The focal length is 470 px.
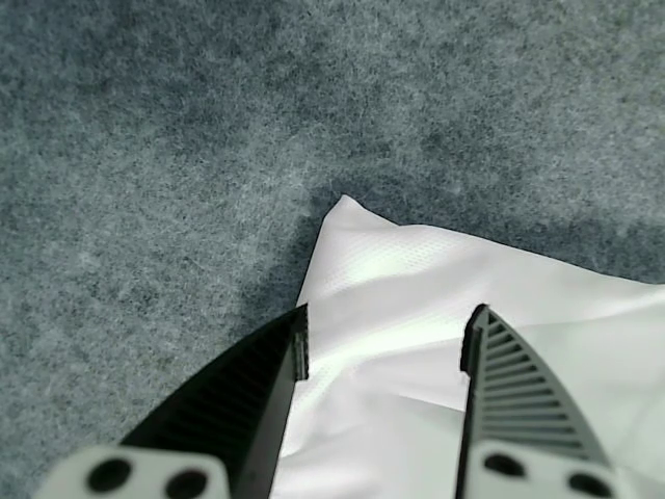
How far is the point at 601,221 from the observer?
173mm

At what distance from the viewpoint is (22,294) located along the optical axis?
0.590ft

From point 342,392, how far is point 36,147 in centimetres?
13.6

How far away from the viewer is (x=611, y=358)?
6.65 inches

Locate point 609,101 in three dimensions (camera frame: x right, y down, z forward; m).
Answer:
(0.096, -0.049, 0.160)

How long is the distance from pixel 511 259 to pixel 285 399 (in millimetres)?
97

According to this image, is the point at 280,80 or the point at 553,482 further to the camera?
the point at 280,80

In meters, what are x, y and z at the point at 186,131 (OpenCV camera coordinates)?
(-0.048, -0.040, 0.166)

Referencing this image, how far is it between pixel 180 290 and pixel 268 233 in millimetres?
42

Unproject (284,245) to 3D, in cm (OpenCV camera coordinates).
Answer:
(-1.5, 0.0, 17.9)

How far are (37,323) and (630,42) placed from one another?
23.4 cm

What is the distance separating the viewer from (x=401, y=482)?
17.0 centimetres

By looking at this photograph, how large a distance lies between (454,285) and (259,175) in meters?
0.08

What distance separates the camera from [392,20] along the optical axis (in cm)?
15.5

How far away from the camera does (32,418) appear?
0.638 ft

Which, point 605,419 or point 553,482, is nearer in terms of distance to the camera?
point 553,482

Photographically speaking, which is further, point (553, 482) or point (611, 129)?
point (611, 129)

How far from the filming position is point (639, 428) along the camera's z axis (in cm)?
17.5

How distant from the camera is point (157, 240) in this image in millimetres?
178

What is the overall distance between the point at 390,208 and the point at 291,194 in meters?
0.04

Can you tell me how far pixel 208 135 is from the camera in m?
0.17
